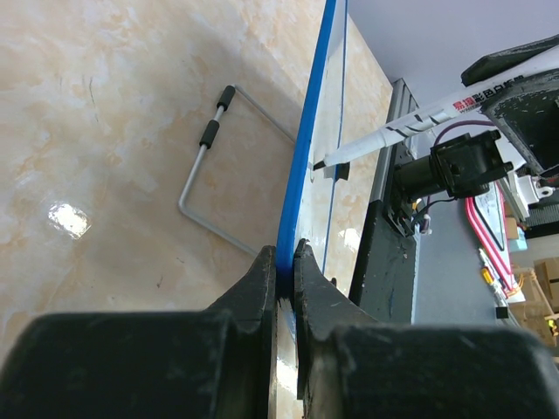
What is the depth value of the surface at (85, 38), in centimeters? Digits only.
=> 23.3
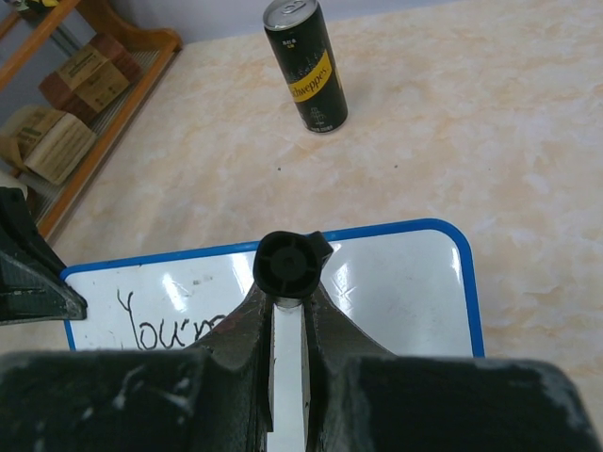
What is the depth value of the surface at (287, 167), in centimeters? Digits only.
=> 44.7
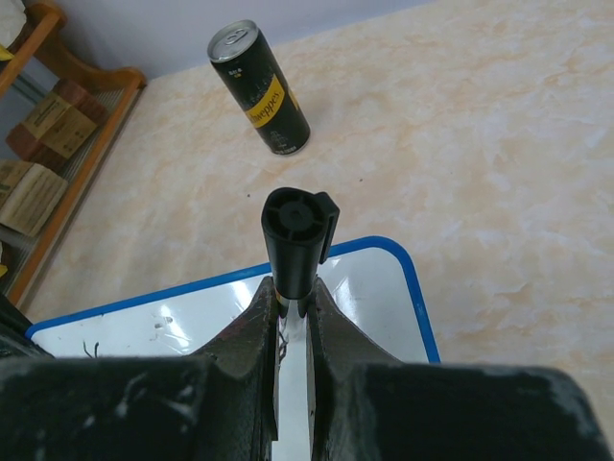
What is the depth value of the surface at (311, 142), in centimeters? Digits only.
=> 45.7
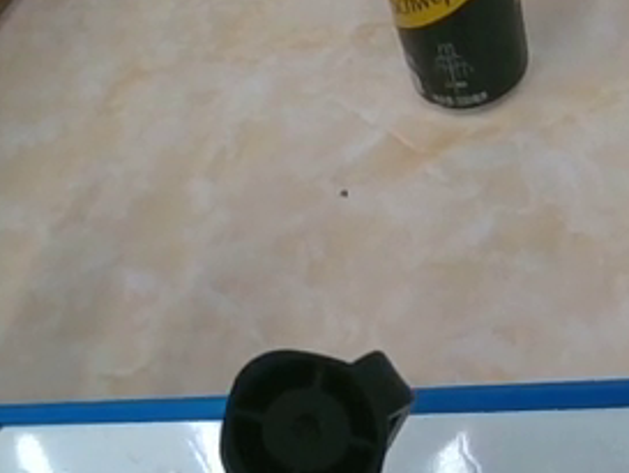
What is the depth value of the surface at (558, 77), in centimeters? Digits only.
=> 44.1
